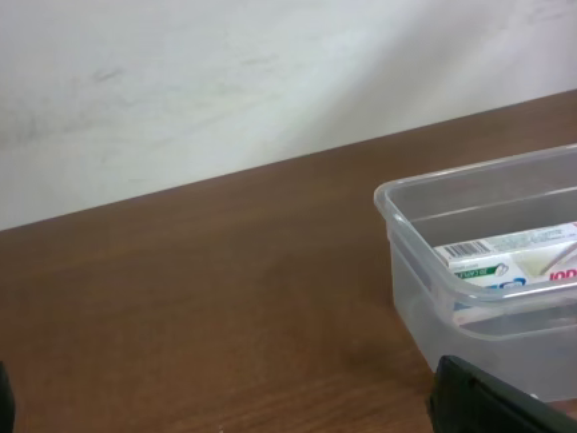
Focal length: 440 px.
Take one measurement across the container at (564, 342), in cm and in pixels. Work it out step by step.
Real span ≈ 15.4 cm
Opposite edges: (511, 157), (557, 399)
Apparent span = √((557 - 511)² + (399 - 157)²) = 246 px
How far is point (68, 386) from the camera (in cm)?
33.3
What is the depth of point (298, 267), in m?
0.41
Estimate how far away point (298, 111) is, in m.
0.60
